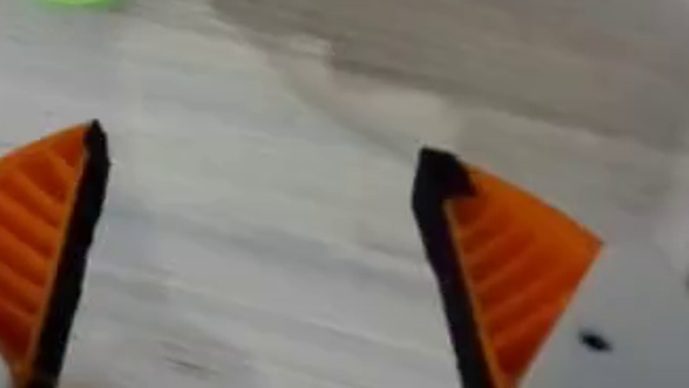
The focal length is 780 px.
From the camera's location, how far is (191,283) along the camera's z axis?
0.411 metres

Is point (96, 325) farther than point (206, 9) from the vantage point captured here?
Yes

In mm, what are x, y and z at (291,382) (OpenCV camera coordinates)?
(-31, 104, 443)

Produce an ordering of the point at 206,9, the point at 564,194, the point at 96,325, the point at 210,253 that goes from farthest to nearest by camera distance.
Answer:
the point at 96,325, the point at 210,253, the point at 564,194, the point at 206,9

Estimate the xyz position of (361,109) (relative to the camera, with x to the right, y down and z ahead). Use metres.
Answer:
(0.007, -0.038, 0.351)

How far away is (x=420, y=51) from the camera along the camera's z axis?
33.5 centimetres

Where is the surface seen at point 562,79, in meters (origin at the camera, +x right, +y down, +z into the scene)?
(0.091, -0.049, 0.338)

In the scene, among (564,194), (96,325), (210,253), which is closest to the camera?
(564,194)

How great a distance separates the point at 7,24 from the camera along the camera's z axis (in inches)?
13.33

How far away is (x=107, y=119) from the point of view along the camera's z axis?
36.1 cm

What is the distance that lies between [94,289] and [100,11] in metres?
0.162

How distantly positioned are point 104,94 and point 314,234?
0.123 meters

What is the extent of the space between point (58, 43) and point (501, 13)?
19.7 cm

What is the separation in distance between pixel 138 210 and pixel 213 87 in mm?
83

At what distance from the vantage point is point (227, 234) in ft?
1.288

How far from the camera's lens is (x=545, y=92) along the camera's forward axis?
1.120 ft

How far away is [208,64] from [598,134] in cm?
17.4

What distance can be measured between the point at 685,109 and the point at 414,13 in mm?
120

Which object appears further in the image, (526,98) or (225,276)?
(225,276)

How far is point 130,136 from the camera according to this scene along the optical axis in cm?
36.6

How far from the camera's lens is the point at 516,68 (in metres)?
0.337

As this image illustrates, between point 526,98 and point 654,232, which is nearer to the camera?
point 526,98

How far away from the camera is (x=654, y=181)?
14.20 inches
